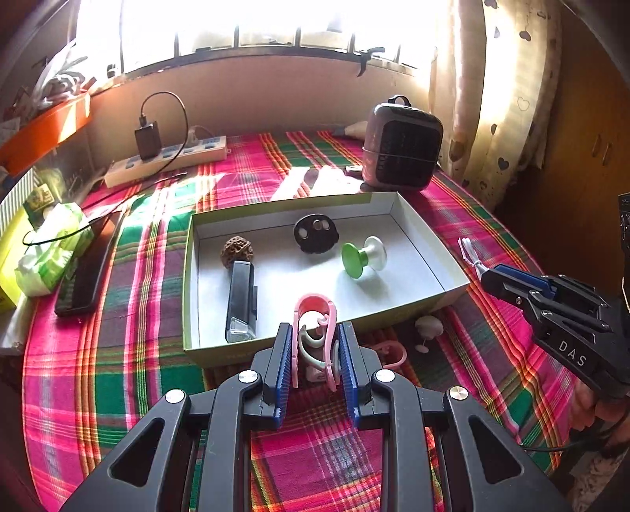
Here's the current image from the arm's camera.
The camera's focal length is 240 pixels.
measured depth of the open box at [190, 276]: 18.4cm
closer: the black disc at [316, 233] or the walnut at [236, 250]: The walnut
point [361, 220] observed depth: 28.6cm
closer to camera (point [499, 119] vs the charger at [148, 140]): The charger at [148, 140]
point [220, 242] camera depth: 24.2cm
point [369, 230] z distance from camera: 27.6cm
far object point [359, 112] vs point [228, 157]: Point [359, 112]
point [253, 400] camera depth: 6.9cm
